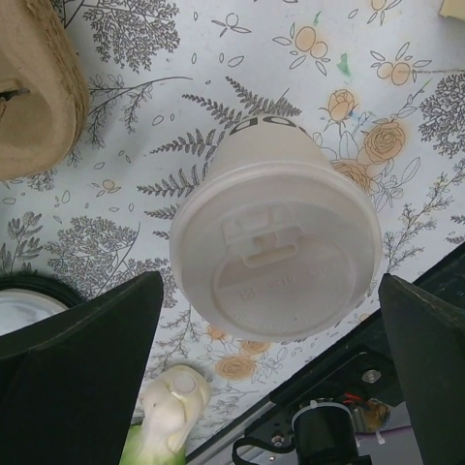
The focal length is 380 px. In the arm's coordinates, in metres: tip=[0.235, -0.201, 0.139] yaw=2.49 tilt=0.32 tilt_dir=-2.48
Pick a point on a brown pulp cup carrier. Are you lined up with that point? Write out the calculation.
Brown pulp cup carrier: at (24, 26)
Where the gripper would land: (270, 274)
Offset right in the image ≈ -0.090 m
Offset up in the image ≈ 0.086 m
Image right, in the arm's axes = (cos(yaw), sin(yaw)) = (cos(2.49), sin(2.49)) = (-0.795, 0.606)
Image up, in the arm's axes = (-sin(yaw), cos(yaw)) = (-0.606, -0.795)
Move = offset right × image right + offset up × image up = -0.090 × (-0.795, 0.606) + 0.086 × (-0.606, -0.795) = (0.019, -0.123) m
New position = tip + move = (0.235, -0.201) + (0.019, -0.123) = (0.254, -0.324) m
Length of the move = √(0.019² + (-0.123)²) = 0.124 m
Lined up (within 0.02 m)? 0.124 ≥ 0.02, so no
